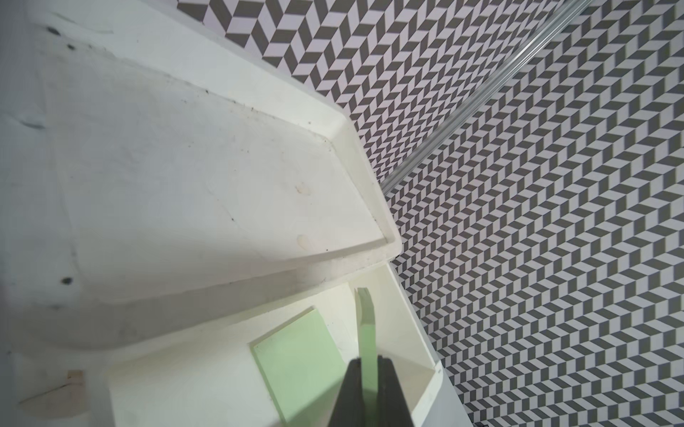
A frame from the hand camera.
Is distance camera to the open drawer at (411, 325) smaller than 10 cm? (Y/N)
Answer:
N.
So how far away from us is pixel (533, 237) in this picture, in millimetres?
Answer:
Approximately 620 mm.
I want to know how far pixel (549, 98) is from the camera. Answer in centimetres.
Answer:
Approximately 59.2 cm.
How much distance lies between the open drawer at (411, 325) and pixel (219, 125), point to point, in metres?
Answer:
Approximately 0.268 m.
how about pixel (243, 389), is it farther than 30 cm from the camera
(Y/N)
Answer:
N.
